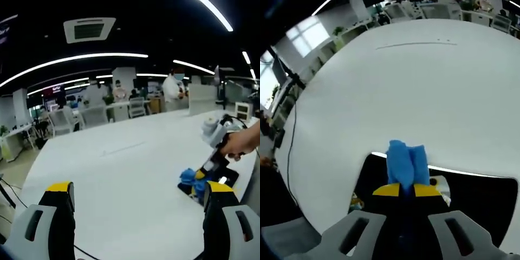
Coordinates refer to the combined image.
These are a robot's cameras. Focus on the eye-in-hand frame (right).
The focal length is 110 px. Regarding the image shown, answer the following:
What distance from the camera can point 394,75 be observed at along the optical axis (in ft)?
0.776

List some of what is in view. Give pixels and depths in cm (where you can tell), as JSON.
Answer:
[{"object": "blue cleaning cloth", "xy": [406, 165], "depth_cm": 10.7}, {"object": "mirror", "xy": [481, 200]}, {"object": "tabletop", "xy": [439, 91], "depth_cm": 17.6}]

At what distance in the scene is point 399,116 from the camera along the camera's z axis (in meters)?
0.180

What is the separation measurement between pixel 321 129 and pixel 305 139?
0.079 meters

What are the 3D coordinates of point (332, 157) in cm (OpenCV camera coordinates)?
(-10.9, 5.0, 19.2)

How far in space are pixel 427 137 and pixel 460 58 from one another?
0.752ft

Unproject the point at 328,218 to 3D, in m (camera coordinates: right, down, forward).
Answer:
(-0.117, 0.158, 0.138)

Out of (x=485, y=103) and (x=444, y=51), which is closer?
(x=485, y=103)

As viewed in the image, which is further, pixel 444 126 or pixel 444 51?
pixel 444 51

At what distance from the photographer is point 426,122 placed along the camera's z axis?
15.9 cm

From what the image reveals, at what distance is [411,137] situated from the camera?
15.6 centimetres

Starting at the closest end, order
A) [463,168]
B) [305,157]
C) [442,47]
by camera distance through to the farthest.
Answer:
[463,168] < [305,157] < [442,47]

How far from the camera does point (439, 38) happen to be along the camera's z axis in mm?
284

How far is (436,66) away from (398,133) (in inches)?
6.97

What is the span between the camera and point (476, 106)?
14.0 centimetres

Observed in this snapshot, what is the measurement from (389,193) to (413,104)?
0.142 m

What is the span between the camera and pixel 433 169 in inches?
4.83

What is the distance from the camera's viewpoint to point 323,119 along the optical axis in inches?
10.19
